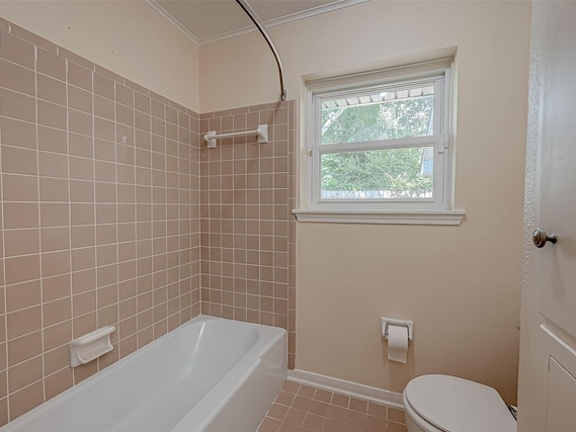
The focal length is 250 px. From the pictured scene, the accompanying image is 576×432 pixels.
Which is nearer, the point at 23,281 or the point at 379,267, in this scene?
the point at 23,281

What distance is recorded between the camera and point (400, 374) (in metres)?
1.49

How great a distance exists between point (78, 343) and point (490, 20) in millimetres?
2552

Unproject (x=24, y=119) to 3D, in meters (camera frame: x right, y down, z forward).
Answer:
(-1.04, -0.38, 1.04)

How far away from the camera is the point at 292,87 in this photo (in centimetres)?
168

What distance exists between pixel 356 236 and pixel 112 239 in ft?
4.52

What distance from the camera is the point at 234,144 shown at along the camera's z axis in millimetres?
1851

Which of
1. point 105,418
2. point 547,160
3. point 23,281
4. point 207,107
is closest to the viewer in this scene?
point 547,160

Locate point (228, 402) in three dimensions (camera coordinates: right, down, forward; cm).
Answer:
(-26, 83, 113)

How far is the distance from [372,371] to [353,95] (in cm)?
178

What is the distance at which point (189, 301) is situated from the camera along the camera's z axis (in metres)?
1.91

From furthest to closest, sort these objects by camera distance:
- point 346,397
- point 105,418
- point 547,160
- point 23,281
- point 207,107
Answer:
point 207,107, point 346,397, point 105,418, point 23,281, point 547,160

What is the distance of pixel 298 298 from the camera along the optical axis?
1.73m

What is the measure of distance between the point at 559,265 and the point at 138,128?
1852 millimetres

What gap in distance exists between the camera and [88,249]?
50.0 inches

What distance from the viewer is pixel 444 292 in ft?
4.51

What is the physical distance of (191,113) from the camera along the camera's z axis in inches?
74.6

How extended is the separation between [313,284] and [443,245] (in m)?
0.82

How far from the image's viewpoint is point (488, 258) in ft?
4.22

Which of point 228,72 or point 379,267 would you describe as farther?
point 228,72

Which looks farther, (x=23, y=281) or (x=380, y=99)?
(x=380, y=99)

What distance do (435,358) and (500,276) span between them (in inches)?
22.8

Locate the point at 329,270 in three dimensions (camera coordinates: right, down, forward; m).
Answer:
(0.27, 0.35, 1.63)
